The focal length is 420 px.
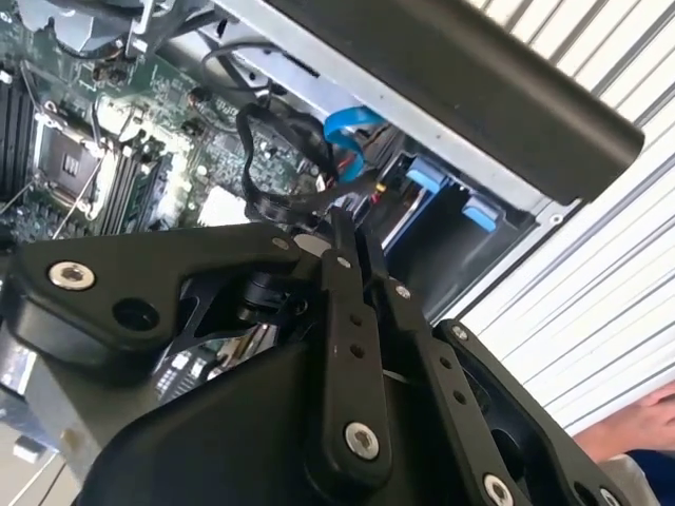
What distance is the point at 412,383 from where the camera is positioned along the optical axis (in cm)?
9.3

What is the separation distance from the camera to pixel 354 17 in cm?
15.3

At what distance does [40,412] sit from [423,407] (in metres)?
0.068

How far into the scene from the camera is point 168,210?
40.4 cm

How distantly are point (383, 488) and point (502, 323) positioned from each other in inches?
14.97

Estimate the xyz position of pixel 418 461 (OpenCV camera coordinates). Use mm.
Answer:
(15, 38, 75)

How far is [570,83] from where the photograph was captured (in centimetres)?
15.5

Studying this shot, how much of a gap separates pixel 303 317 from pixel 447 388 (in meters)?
0.040

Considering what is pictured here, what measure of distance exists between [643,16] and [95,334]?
0.342m

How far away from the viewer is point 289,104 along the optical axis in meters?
0.332

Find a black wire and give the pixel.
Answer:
(276, 199)

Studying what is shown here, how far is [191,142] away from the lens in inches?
14.28

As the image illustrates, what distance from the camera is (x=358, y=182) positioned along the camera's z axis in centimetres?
19.3

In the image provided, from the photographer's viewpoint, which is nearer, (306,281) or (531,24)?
(306,281)

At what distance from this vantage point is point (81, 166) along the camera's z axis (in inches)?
15.67

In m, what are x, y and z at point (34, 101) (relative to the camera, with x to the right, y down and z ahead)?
(-0.267, -0.133, 0.366)

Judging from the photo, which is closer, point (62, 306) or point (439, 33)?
point (62, 306)

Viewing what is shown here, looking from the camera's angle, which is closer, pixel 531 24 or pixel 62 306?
pixel 62 306

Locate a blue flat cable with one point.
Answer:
(341, 136)
